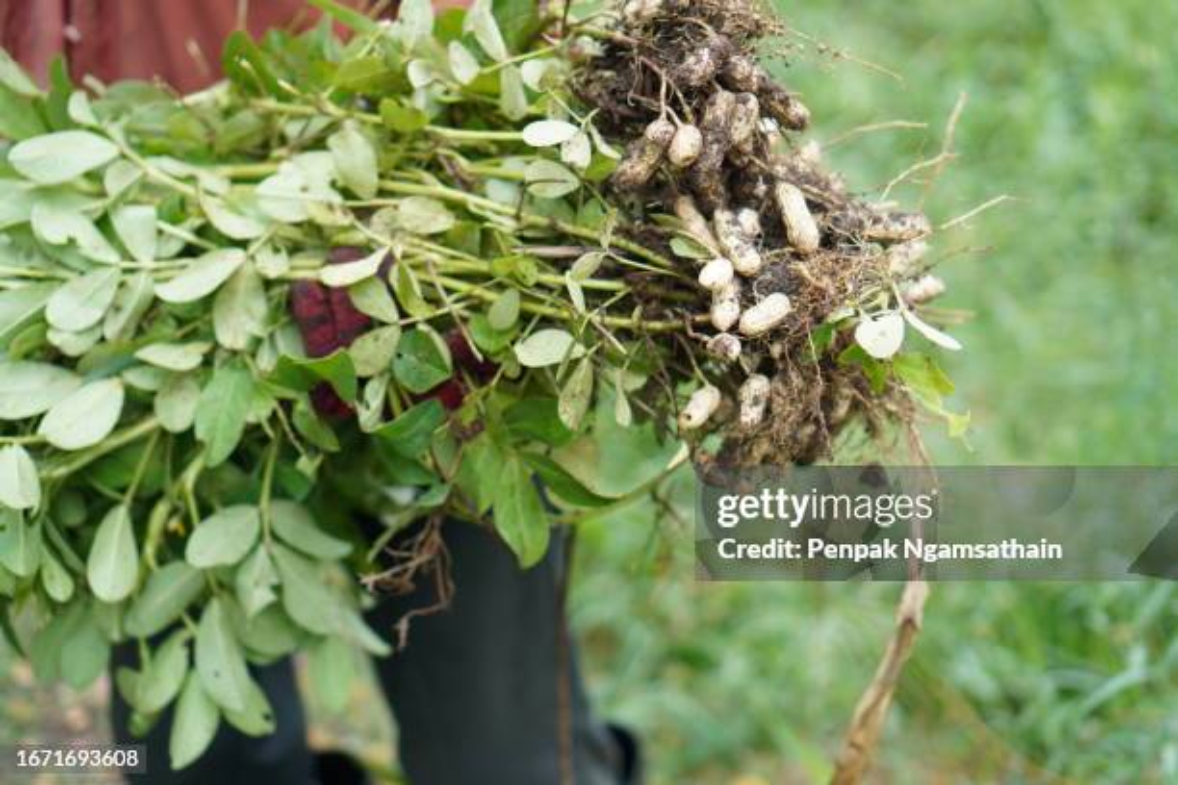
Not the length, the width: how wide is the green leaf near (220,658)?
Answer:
2.5cm.
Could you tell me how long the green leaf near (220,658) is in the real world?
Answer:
5.9cm.
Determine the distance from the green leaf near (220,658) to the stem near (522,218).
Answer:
28.6cm.
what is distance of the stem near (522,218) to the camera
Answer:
109.7cm.
